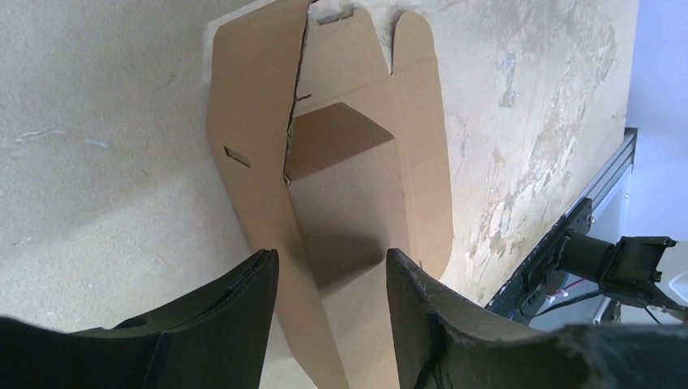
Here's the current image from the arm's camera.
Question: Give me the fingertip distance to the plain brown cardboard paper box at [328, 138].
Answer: 2.0 inches.

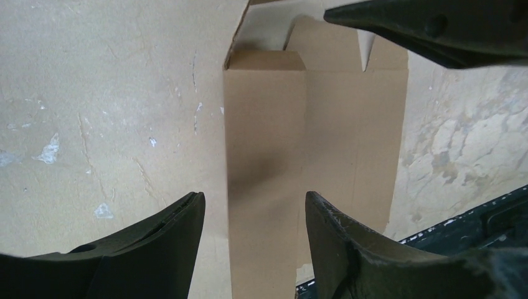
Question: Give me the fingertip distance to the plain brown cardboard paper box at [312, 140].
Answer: 5.7 inches.

